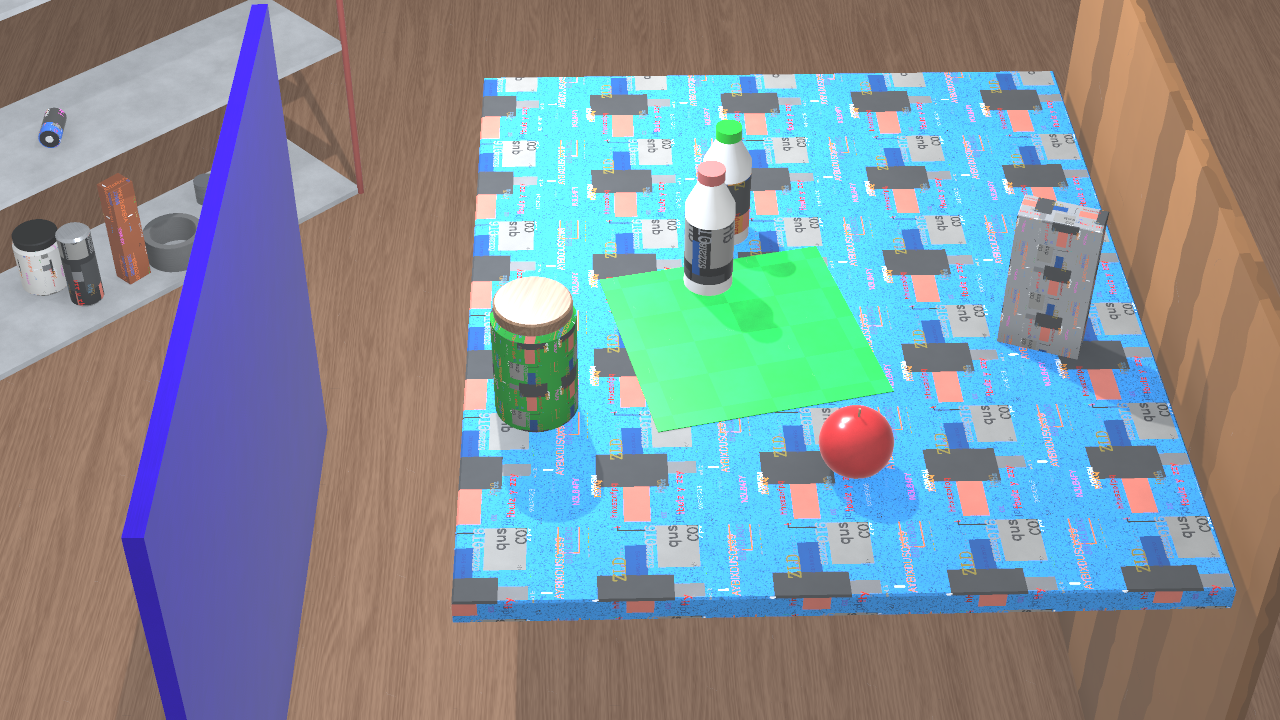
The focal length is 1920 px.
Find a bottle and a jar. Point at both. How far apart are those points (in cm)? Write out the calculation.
Bottle: at (709, 232), depth ≈ 206.5 cm
Jar: at (534, 354), depth ≈ 188.0 cm
Offset in the image plane ≈ 22.1 cm
Depth offset = 206.5 - 188.0 = 18.5 cm
Total distance = √(offset in the image plane² + depth offset²) = √(22.1² + 18.5²) = 28.8 cm
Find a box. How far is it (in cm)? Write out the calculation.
Position in the image: (1051, 276)
Opposite edges: (1009, 268), (1094, 285)
Span in the image = √((1094 - 1009)² + (285 - 268)²) = 87 px
True span ≈ 8.7 cm
Distance from the camera = focal length × true span / span in the image = 1920 × 8.7 / 87 = 192.0 cm
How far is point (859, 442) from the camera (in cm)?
186.0
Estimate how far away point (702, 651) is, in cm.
254.3
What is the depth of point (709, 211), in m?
2.052
